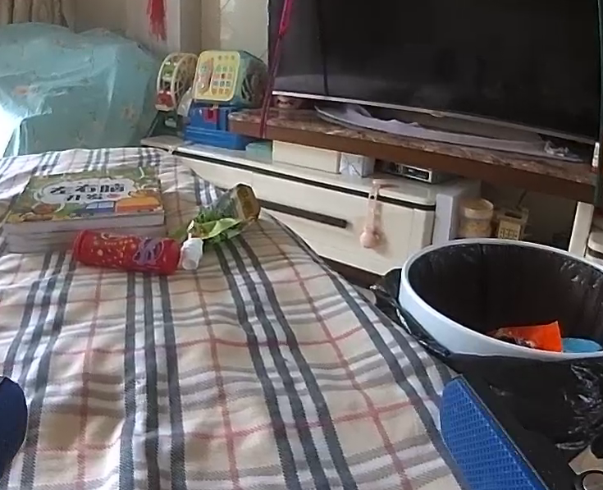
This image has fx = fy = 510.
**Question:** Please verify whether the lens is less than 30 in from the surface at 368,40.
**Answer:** no

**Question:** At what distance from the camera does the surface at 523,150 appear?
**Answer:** ~1248 mm

